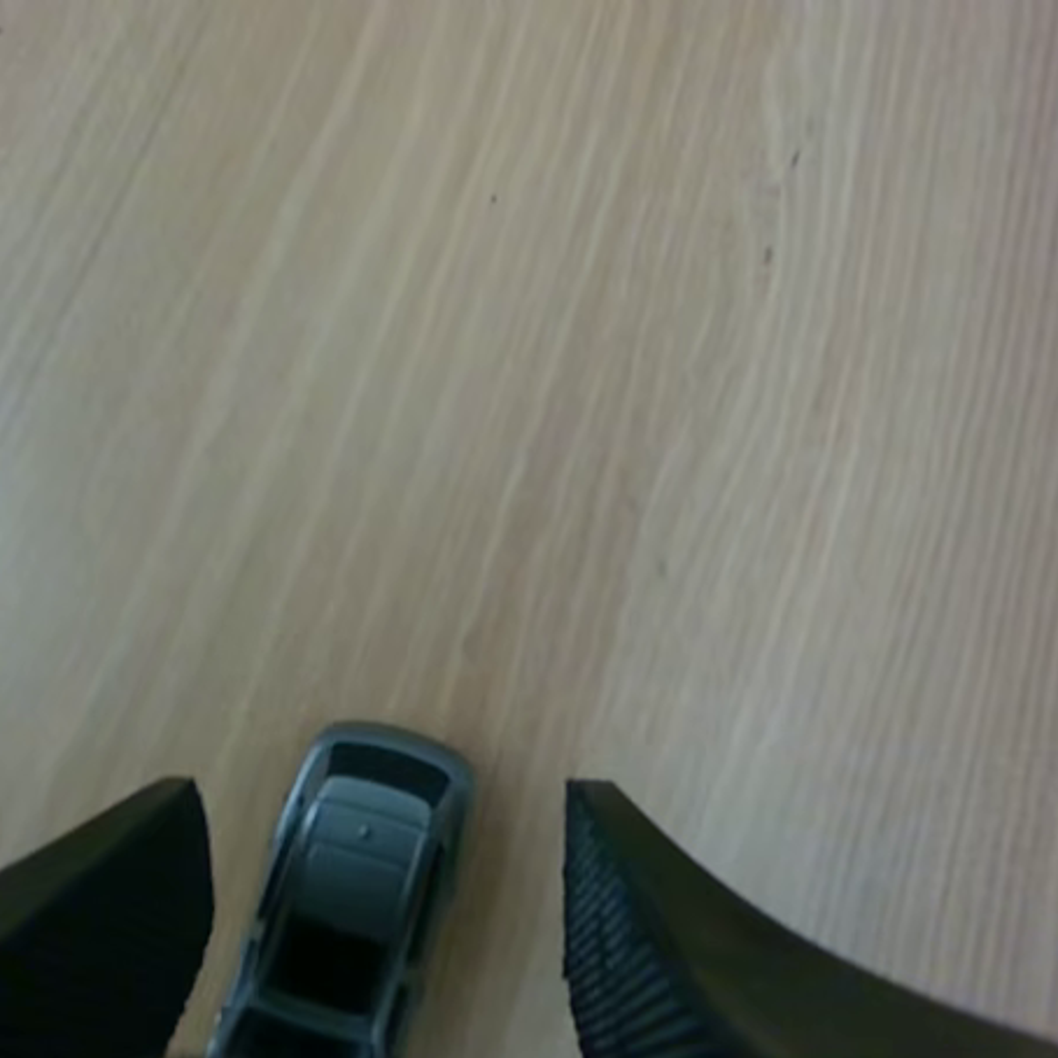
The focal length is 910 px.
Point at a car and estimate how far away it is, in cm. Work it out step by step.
Pixel: (367, 849)
Opposite edges: (260, 896), (430, 947)
Size in the image = √((430 − 260)² + (947 − 896)²) = 177 px
Physical size ≈ 2.4 cm
Depth = focal length × physical size / size in the image = 910 × 2.4 / 177 = 12.3 cm
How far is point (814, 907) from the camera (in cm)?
14.9
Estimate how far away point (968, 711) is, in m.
0.159
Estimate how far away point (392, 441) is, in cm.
15.7
